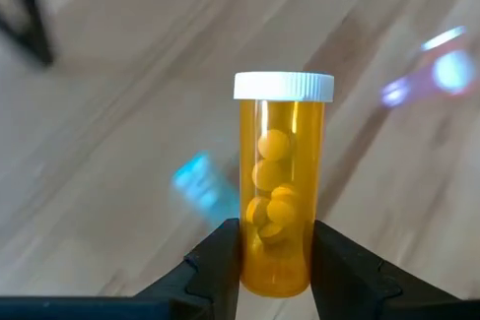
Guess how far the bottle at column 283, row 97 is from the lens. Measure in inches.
3.2 in
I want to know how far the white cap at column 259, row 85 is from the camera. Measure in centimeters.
8.2 cm
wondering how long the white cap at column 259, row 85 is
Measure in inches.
1.1 in
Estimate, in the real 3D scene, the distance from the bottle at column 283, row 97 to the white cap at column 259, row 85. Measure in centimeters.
0.7 cm
